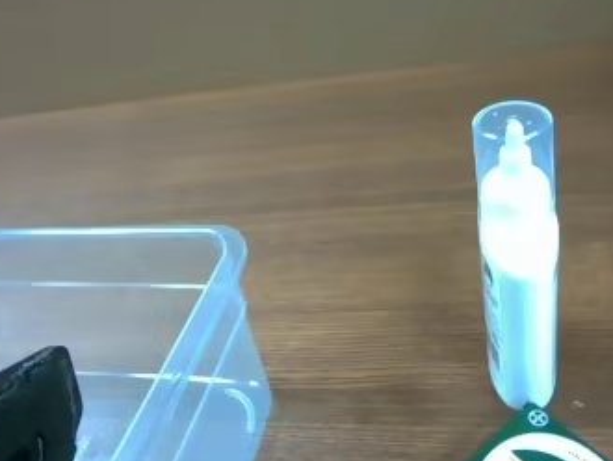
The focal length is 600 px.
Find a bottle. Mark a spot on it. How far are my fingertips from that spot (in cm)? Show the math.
Where the fingertips would meet: pixel (381, 379), depth: about 9.5 cm
Bottle: pixel (513, 123), depth: about 21.4 cm
Forward = object depth - fingertip depth = 21.4 - 9.5 = 11.9 cm
Right of the fingertips: about 4.7 cm
Down from the fingertips: about -4.7 cm
Straight-line distance = sqrt(forward^2 + right^2 + down^2) = sqrt(11.9^2 + 4.7^2 + (-4.7)^2) = 13.6 cm
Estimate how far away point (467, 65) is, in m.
0.59
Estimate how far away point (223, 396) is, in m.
0.26
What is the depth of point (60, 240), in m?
0.28
